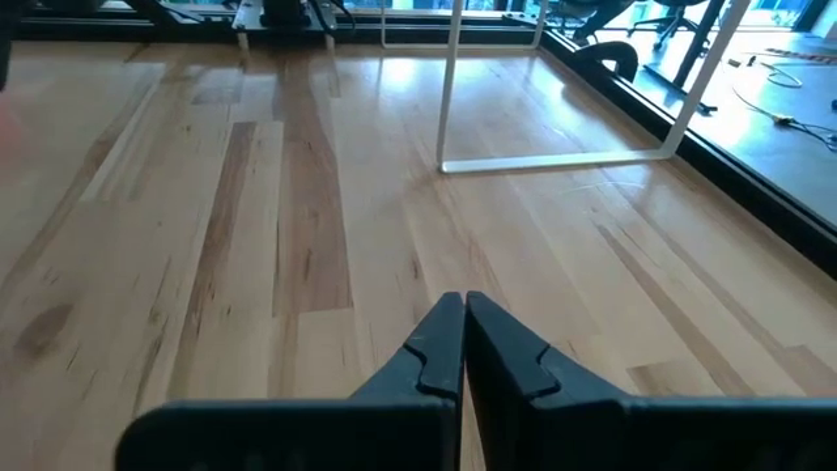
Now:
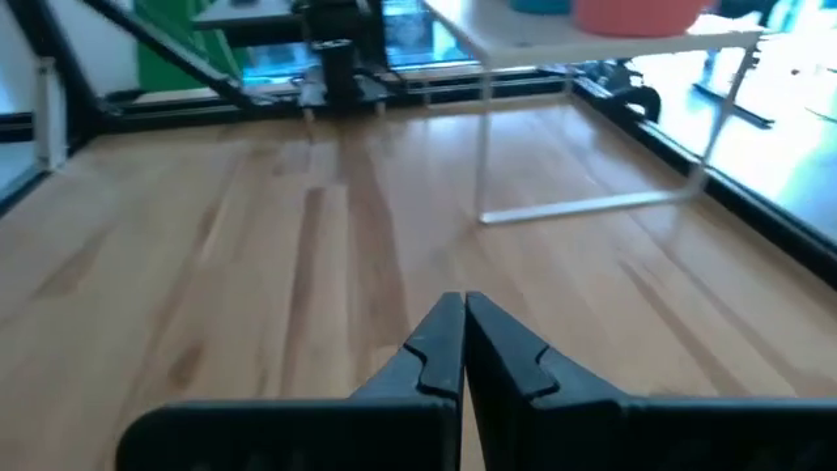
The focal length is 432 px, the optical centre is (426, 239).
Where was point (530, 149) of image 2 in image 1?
[495, 99]
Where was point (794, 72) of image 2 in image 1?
[734, 64]
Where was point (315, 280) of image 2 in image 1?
[236, 227]
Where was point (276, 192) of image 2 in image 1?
[195, 124]
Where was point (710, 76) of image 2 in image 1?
[660, 59]
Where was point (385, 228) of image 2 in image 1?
[327, 171]
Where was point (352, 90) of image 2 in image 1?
[297, 17]
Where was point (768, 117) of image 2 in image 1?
[710, 104]
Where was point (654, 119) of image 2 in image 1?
[628, 77]
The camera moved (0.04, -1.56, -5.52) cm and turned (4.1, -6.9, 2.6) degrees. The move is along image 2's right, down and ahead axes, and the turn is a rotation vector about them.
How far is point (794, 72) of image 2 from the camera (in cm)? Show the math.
Same point in image 1: (734, 64)
Lens distortion: small
With the camera's turn undone = (734, 64) rotated by (-4.1, 6.9, -2.6) degrees = (801, 68)
Shift in x = 801 − 794 = 7 px, too small to triangulate
Depth ≈ 293.6 cm
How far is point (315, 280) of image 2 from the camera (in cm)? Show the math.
Same point in image 1: (236, 227)
Lens distortion: small
With the camera's turn undone = (236, 227) rotated by (-4.1, 6.9, -2.6) degrees = (295, 265)
Shift in x = 295 − 315 = -20 px
Pixels from centre = 295 − 426 = -131 px
Depth = (focal length × move right − pixels from centre × move ahead) / shift = (432 × 0.04 − (-131) × (-5.52)) / (-20) = (17.28 − 723.12) / (-20) = -705.84 / (-20) = 35.3 cm
